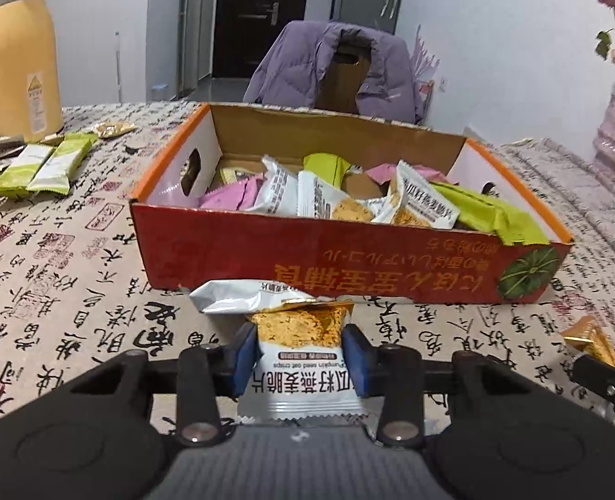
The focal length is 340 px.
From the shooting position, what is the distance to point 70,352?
0.171m

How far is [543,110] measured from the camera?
92.5cm

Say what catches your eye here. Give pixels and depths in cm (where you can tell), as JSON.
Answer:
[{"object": "yellow bottle", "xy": [24, 65]}, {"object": "open red cardboard box", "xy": [351, 262], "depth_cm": 21.5}, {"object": "purple jacket", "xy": [394, 77], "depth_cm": 107.0}]

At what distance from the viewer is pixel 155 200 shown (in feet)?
0.693

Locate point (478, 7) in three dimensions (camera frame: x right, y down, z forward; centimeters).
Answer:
(85.8, -120.3, 123.8)

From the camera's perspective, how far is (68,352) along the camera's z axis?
17.0 centimetres

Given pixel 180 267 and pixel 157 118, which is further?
pixel 157 118

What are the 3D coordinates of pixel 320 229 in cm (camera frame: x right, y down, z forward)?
(0.7, -1.1, 19.5)

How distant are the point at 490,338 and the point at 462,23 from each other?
1887 mm

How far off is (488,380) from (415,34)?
2.671 meters

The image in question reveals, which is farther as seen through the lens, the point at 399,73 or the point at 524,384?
the point at 399,73

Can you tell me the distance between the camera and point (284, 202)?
0.718 ft

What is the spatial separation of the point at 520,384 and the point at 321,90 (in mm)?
1198

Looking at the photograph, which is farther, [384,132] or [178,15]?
[178,15]

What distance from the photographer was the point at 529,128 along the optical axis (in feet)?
3.345

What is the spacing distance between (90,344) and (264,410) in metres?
0.134

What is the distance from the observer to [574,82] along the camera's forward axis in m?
0.745

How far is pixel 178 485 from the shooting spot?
1.68 inches
